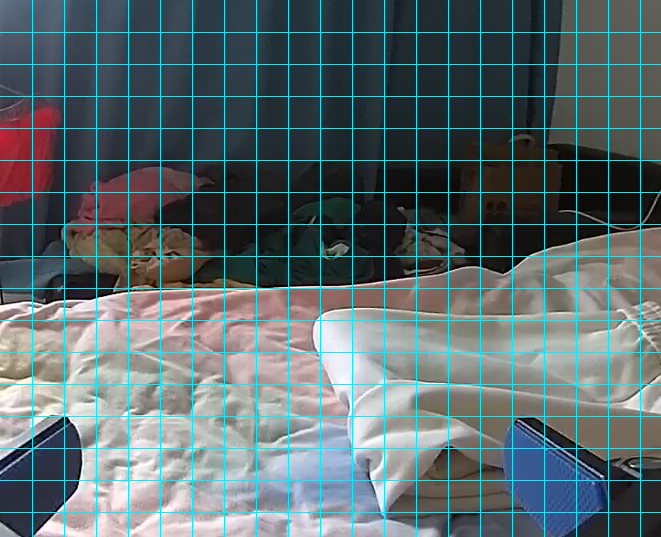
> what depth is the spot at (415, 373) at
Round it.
roughly 59 cm
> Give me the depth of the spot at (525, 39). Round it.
roughly 211 cm
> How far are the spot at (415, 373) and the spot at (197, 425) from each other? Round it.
roughly 20 cm
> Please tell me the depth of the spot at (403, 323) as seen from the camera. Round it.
roughly 69 cm
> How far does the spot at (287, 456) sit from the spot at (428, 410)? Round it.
roughly 13 cm
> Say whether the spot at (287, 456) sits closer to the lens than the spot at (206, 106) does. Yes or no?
yes
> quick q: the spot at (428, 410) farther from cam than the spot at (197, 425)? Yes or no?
no
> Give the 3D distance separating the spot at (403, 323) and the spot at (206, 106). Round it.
roughly 126 cm
